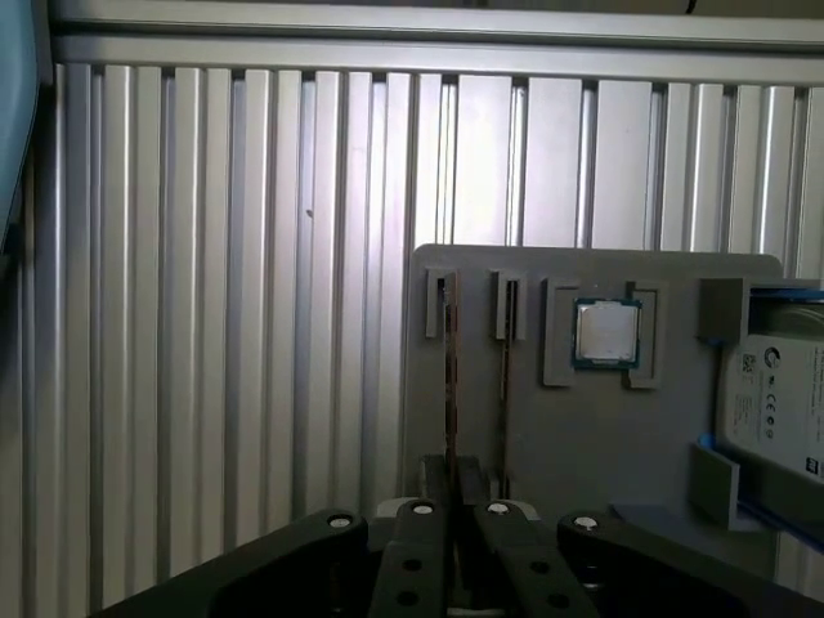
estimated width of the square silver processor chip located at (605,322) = 3.3 cm
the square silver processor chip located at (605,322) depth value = 26.9 cm
